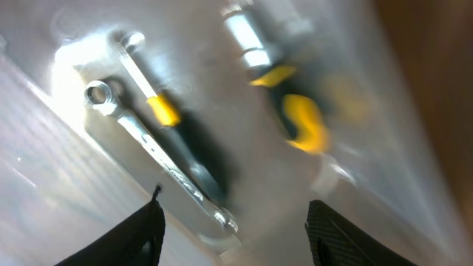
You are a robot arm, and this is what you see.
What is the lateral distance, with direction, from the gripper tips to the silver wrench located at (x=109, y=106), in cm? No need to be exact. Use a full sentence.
The side offset from the fingertips to the silver wrench located at (x=109, y=106) works out to 9 centimetres left.
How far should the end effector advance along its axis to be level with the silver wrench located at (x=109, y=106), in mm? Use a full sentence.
Along where the gripper points, the separation between its tips and the silver wrench located at (x=109, y=106) is 95 millimetres.
